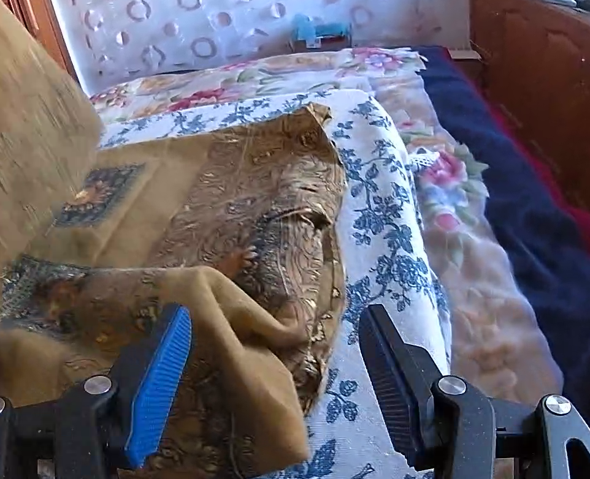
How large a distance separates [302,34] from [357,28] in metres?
0.298

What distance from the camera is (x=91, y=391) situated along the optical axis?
0.070 meters

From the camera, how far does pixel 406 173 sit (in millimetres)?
280

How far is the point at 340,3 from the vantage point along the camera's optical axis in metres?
1.686

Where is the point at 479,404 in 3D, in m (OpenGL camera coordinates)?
(0.039, -0.035, -0.069)

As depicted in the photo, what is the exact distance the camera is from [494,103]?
164.3 cm

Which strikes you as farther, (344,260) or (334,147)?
(334,147)

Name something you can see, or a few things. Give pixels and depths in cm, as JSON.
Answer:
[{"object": "blue-flowered white cover", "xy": [376, 228], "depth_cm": 23.6}, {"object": "brown patterned cloth", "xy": [216, 222], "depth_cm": 24.1}, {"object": "bed", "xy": [523, 241], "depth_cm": 55.8}]

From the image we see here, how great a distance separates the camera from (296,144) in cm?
29.0

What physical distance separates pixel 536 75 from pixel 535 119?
0.604 feet

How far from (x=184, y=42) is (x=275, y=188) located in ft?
6.533

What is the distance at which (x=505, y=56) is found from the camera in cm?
141.9

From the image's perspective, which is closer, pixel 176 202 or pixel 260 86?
pixel 176 202

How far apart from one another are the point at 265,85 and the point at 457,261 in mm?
858

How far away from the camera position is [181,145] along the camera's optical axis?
1.110 feet

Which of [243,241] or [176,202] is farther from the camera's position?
[176,202]

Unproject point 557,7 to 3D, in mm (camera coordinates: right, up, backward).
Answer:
(963, 807, -942)

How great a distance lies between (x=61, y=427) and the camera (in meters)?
0.058
